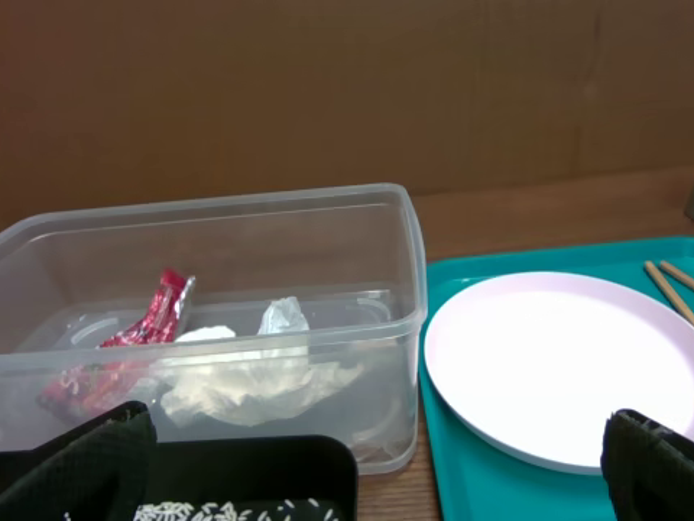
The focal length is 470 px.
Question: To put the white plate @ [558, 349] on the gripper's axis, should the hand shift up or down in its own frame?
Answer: Down

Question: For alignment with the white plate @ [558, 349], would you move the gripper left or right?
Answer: Right

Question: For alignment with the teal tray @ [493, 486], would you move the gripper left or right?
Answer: Right

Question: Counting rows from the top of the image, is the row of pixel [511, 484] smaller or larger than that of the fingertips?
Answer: Larger

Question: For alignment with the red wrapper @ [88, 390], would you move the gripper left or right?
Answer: Left

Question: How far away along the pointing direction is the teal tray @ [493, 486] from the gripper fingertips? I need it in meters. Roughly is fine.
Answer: Approximately 0.11 m

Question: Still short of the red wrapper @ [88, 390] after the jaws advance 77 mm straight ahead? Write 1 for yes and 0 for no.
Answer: 1

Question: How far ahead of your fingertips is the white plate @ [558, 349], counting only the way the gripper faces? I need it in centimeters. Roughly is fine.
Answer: Approximately 21 cm

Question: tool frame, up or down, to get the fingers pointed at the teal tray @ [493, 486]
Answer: Down

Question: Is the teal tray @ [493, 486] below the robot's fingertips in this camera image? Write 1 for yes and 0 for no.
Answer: 1

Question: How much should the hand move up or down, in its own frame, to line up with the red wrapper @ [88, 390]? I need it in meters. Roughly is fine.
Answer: 0.09 m down

